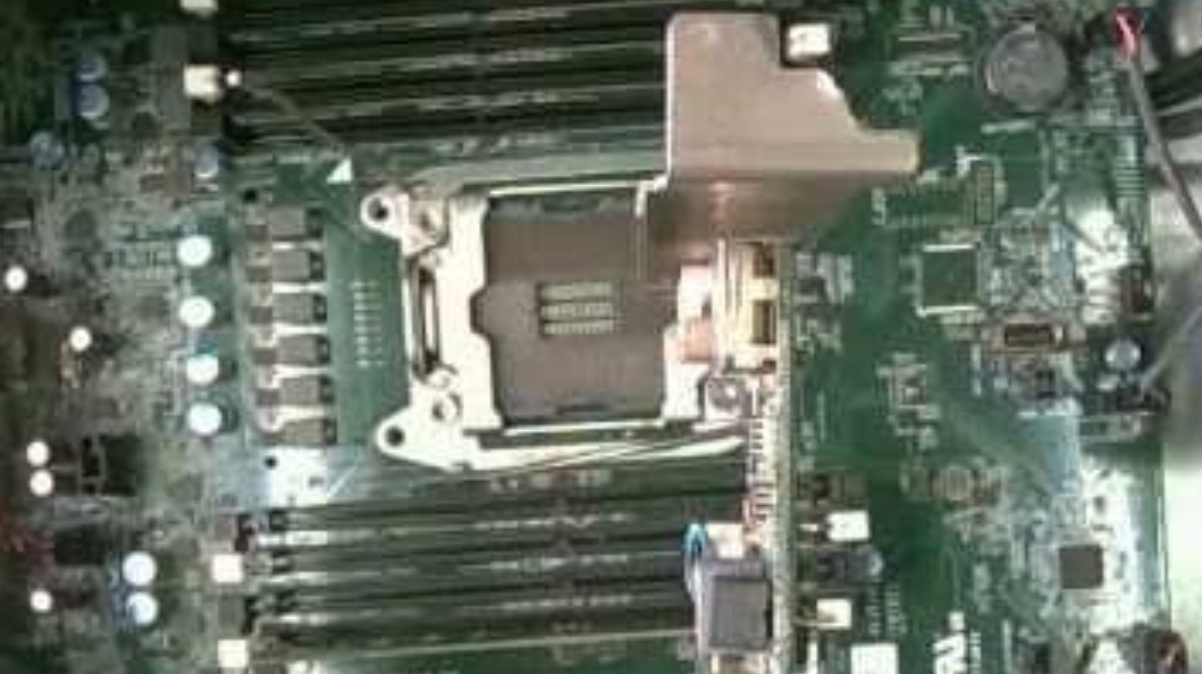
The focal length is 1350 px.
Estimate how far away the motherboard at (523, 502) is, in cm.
33.5
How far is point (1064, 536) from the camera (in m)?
0.33
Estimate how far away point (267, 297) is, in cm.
33.1
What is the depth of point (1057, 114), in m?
0.33
